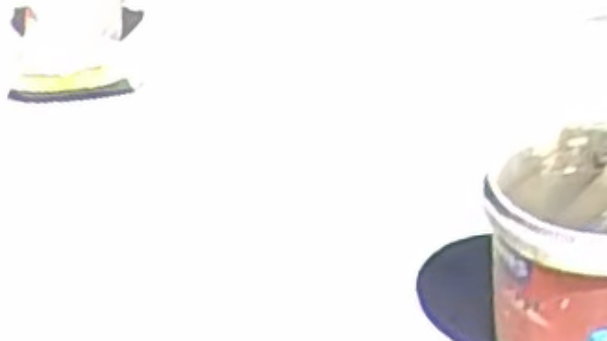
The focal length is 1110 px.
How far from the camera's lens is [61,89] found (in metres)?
2.25

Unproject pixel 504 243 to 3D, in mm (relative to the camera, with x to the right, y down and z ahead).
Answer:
(259, 95, 1444)

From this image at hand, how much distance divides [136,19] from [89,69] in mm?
148

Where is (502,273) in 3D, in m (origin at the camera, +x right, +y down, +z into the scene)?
(0.262, 0.135, 1.470)

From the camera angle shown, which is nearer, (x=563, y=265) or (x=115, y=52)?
(x=563, y=265)

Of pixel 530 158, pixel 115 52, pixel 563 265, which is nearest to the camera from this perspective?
pixel 563 265

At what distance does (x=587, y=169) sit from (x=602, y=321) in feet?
0.74

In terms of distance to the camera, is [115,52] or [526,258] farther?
[115,52]

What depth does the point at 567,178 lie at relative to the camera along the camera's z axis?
154.4 cm

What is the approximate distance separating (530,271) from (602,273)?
0.299 ft

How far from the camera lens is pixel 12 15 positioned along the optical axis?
90.21 inches

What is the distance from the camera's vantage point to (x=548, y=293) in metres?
1.44

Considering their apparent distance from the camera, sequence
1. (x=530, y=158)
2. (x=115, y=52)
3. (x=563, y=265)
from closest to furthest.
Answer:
(x=563, y=265)
(x=530, y=158)
(x=115, y=52)

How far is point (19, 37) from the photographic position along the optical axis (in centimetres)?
227.8

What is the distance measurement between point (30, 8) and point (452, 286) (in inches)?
43.81

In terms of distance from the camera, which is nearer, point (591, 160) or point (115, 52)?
point (591, 160)

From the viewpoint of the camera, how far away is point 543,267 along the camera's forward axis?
1.42 meters

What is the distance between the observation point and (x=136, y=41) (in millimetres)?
2450

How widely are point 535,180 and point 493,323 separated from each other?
207 mm

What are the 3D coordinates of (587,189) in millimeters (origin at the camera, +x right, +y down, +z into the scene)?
(391, 27, 1546)

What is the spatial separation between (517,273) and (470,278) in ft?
0.51

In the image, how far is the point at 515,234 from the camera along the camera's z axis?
56.26 inches

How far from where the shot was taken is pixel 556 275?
4.689 feet
